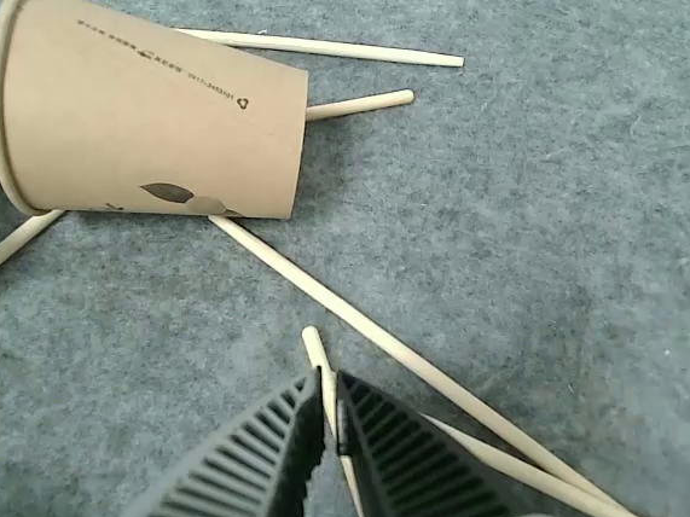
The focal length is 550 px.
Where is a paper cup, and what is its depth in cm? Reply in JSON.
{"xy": [141, 121], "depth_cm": 13.4}
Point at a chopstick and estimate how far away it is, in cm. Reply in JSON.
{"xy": [317, 355], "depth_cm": 15.5}
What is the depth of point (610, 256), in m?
0.18
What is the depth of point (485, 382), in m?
0.16
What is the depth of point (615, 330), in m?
0.17
